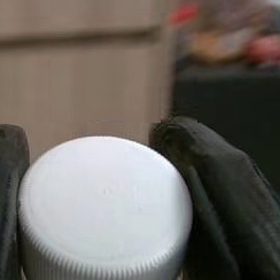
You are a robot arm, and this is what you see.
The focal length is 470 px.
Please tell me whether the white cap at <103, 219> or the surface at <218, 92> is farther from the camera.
Probably the surface at <218, 92>.
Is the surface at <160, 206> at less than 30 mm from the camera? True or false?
false
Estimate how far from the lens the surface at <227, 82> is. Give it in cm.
Depth: 87.6 cm.
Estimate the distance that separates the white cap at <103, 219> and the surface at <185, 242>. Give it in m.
My estimate is 0.013 m.
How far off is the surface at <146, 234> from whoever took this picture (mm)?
About 74 mm.
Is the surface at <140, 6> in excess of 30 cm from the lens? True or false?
true
